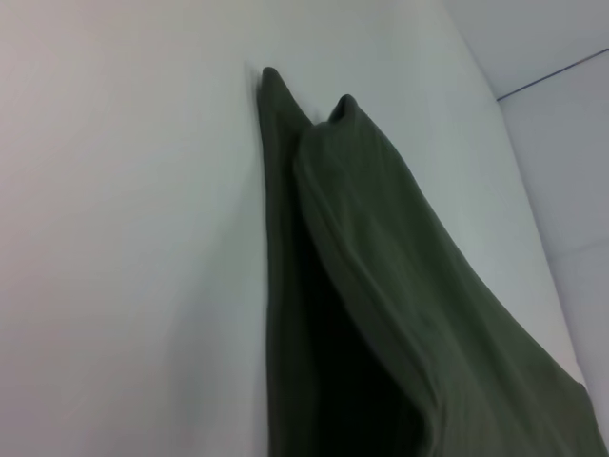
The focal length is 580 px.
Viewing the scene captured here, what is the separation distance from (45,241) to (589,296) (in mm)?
991

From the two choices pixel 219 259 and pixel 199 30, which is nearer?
pixel 219 259

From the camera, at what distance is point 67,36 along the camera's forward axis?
18.1 cm

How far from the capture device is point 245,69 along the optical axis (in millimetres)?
278

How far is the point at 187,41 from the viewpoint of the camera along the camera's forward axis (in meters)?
0.242

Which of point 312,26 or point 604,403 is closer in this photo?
point 312,26

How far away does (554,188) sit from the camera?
109.2 centimetres

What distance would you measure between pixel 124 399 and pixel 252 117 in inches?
6.01

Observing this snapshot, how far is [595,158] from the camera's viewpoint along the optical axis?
107.2 cm

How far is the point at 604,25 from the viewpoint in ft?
3.600

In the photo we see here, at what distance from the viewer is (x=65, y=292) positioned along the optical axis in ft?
0.480

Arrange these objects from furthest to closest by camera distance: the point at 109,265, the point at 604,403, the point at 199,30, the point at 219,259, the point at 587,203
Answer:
the point at 587,203 → the point at 604,403 → the point at 199,30 → the point at 219,259 → the point at 109,265

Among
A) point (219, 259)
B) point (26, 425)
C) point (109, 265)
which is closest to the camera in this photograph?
point (26, 425)

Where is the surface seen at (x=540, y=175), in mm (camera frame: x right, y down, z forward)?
(464, -109, 1118)

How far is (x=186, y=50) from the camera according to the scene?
239 mm

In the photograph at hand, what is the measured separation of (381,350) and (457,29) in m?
0.978

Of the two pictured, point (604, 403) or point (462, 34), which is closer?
point (604, 403)

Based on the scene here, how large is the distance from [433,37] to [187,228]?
27.93 inches

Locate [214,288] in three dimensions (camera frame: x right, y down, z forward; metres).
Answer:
(-0.029, 0.019, 0.198)

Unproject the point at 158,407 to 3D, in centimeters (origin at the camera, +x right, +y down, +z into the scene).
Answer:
(-3.8, 4.8, 15.8)

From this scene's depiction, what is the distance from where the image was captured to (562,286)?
3.285ft

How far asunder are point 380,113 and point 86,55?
0.298 meters

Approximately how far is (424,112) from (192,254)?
447 mm
